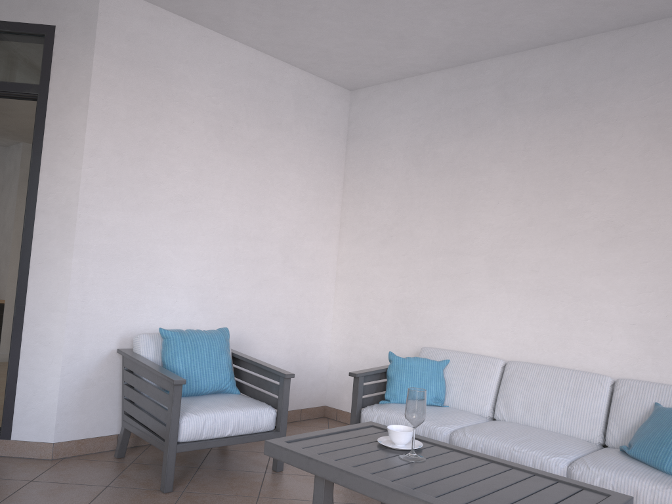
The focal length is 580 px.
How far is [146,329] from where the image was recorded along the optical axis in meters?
3.84

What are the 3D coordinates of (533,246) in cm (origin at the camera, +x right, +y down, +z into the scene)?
(133, -4, 391)

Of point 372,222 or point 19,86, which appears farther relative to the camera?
point 372,222

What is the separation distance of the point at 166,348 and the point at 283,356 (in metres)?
1.32

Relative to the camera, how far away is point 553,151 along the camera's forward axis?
3879mm

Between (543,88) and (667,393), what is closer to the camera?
(667,393)

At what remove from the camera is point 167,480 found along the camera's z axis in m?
3.06

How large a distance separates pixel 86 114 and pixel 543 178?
2955 millimetres

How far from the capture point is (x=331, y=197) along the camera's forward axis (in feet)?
16.7

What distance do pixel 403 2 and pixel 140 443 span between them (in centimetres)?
327

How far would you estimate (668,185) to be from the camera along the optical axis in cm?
338

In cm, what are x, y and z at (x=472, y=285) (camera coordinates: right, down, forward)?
(99, 24, 420)

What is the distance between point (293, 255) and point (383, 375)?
4.27 ft

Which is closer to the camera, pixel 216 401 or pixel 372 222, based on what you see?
pixel 216 401

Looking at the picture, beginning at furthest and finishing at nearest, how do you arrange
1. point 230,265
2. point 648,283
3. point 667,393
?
1. point 230,265
2. point 648,283
3. point 667,393

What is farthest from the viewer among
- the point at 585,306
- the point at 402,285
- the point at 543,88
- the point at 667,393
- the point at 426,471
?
the point at 402,285

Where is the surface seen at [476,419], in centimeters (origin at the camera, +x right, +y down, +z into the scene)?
(87, 104, 361)

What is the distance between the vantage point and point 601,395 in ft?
10.9

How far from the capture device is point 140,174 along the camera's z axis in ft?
12.4

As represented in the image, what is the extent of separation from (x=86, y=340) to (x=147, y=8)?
2165mm

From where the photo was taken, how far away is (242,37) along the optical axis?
4.25 meters

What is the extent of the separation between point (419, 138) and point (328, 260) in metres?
1.29

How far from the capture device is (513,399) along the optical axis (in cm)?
360
